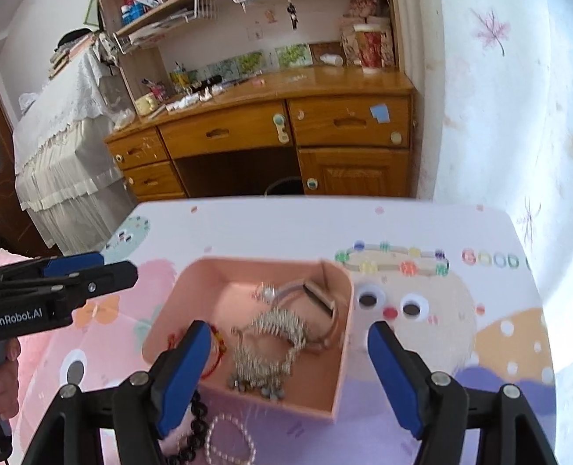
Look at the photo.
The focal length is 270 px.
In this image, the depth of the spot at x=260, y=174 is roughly 51.2 inches.
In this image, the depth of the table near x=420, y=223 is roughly 12.2 inches.
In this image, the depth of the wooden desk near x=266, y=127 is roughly 29.6 inches.
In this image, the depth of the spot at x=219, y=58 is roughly 42.9 inches.
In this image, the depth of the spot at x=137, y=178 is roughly 41.0 inches.
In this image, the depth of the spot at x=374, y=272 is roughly 10.7 inches.
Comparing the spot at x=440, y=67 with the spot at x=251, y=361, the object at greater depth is the spot at x=440, y=67.
